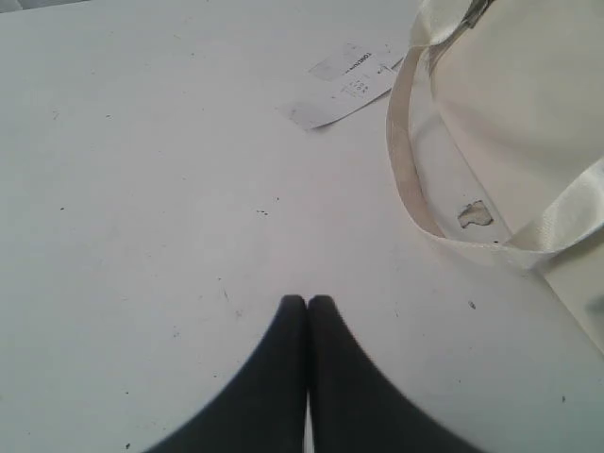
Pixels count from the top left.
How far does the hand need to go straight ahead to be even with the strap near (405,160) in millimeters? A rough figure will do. 236
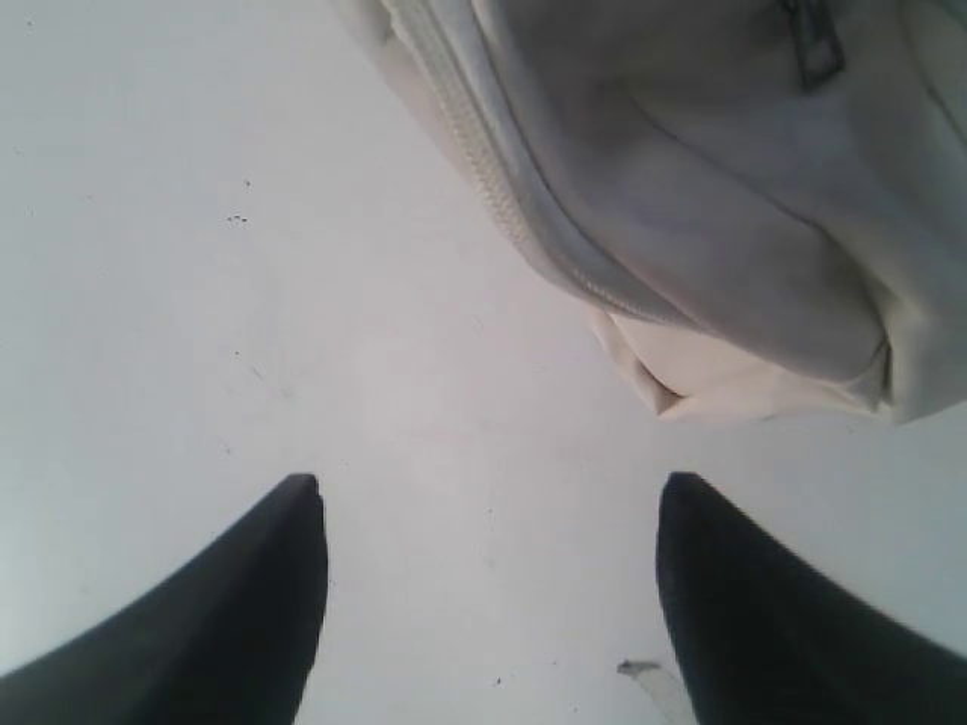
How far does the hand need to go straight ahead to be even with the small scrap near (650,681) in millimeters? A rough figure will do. 111
